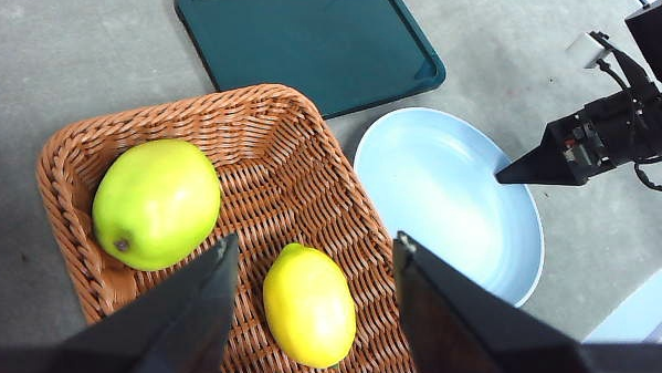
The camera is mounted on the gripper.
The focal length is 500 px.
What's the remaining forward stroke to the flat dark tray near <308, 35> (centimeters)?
40.9 cm from the fingertips.
